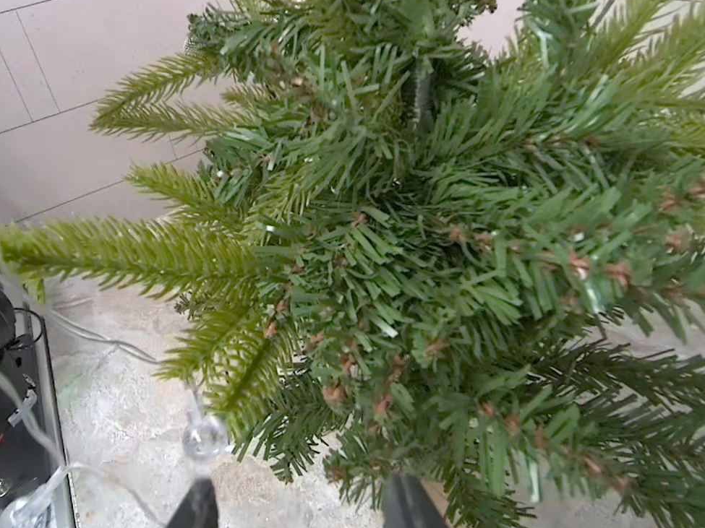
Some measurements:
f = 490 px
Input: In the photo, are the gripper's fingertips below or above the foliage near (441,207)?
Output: below
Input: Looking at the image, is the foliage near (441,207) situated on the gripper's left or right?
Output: right
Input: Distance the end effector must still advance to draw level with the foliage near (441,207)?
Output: 8.3 cm
